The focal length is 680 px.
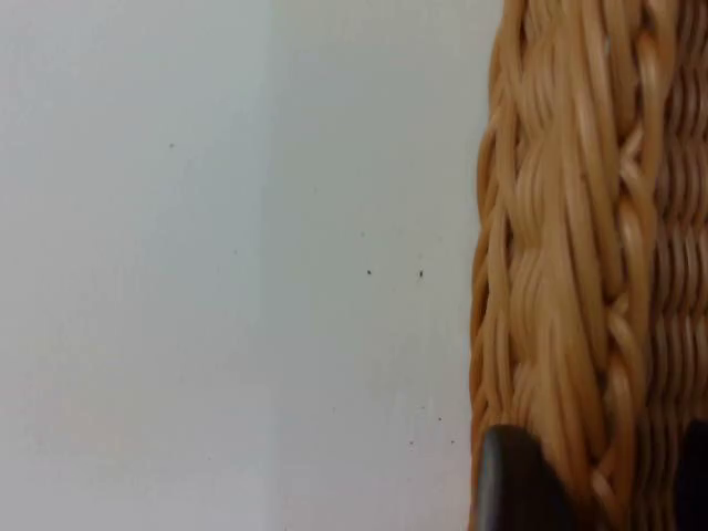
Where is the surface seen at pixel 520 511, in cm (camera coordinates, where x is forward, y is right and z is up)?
(8.1, 1.9, -2.8)

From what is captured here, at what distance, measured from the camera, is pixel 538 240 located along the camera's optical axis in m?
0.12

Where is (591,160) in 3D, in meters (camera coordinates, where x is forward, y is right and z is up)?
(0.113, 0.039, 0.019)

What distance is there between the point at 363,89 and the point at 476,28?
0.04 m

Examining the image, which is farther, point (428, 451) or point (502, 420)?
point (428, 451)

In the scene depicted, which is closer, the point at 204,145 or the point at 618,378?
the point at 618,378

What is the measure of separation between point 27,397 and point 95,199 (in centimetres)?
4.4

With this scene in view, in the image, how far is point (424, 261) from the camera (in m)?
0.18

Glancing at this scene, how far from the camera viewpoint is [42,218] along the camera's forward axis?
14.2cm

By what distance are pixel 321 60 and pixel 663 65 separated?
8.0 cm

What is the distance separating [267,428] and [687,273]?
0.323 feet

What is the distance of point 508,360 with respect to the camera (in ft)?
0.45

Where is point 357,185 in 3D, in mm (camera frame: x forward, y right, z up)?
(170, 0, 23)

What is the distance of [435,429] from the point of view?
180mm

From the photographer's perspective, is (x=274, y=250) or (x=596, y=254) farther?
(x=274, y=250)

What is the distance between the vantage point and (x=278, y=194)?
0.16m

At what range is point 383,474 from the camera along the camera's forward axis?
0.18 metres

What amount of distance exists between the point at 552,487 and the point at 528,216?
54 millimetres

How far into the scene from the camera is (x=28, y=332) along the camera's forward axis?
0.467 feet

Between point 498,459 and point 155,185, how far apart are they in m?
0.10

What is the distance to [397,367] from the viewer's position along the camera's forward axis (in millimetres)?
177
